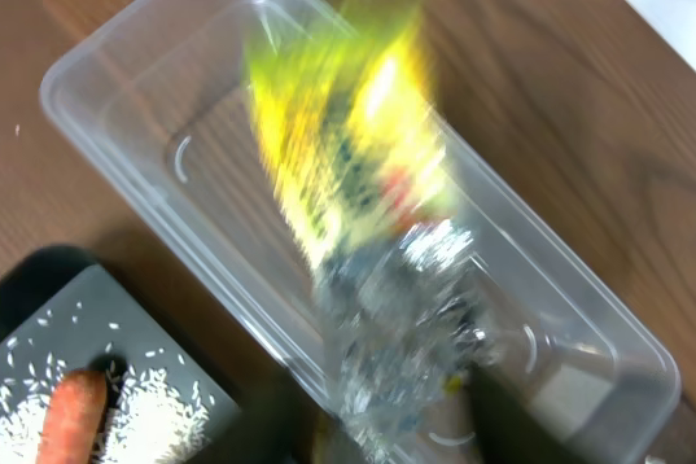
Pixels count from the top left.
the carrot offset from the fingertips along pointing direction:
4 in
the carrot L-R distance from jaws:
left by 7 in
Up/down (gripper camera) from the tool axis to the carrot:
down
